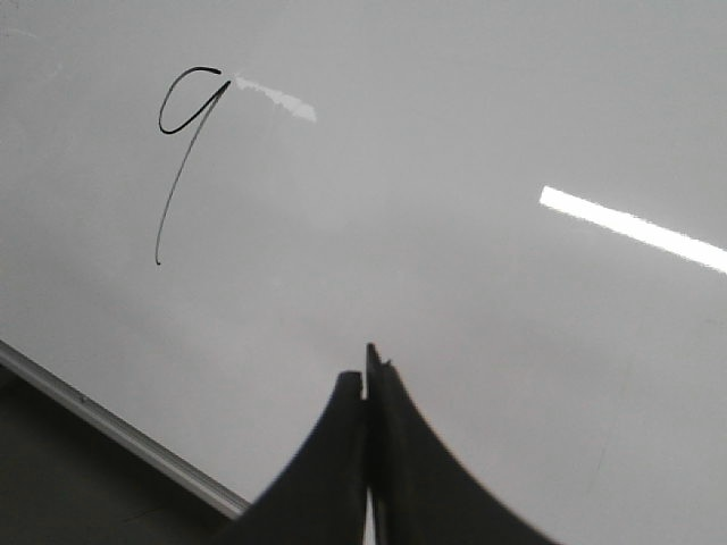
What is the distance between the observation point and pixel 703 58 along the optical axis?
293 mm

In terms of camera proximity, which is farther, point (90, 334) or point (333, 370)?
point (90, 334)

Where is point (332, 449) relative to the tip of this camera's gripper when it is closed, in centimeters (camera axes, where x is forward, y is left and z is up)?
(-3.4, 0.7, 0.4)

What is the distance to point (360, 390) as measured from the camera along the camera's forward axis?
103 mm

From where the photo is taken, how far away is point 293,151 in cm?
38.7

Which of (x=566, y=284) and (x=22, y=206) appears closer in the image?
(x=566, y=284)

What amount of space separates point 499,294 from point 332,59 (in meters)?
0.19

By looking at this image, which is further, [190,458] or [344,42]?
[190,458]

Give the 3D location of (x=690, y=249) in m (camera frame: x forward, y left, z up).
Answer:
(0.301, -0.176, 0.005)

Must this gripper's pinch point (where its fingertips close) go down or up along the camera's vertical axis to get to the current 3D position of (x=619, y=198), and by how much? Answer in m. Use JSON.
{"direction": "up", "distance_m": 0.066}

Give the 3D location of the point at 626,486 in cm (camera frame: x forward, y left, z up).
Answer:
(31.9, -15.1, -12.8)

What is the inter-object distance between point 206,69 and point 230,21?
38 millimetres

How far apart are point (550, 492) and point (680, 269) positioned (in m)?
0.15

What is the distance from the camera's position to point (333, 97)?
37.4cm

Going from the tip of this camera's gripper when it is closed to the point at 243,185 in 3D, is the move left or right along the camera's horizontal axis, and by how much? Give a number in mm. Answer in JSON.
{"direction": "left", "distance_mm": 87}

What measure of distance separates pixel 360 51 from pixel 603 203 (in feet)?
0.58

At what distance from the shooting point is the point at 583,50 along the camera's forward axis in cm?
31.4

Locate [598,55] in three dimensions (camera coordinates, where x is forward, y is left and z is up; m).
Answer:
(0.311, -0.131, 0.113)

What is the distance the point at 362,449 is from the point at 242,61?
367mm

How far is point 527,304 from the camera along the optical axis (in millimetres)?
333

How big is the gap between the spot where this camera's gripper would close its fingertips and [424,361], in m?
0.25

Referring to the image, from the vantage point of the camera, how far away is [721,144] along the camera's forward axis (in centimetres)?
29.3

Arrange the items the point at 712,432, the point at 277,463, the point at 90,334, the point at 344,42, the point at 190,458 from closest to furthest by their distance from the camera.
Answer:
the point at 712,432 < the point at 344,42 < the point at 277,463 < the point at 190,458 < the point at 90,334

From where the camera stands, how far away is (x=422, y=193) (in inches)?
13.90

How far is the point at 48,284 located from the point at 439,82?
1.190 ft

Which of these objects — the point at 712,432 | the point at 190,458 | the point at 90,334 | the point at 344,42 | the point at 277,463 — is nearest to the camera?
the point at 712,432

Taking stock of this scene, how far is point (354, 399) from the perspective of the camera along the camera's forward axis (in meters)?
0.10
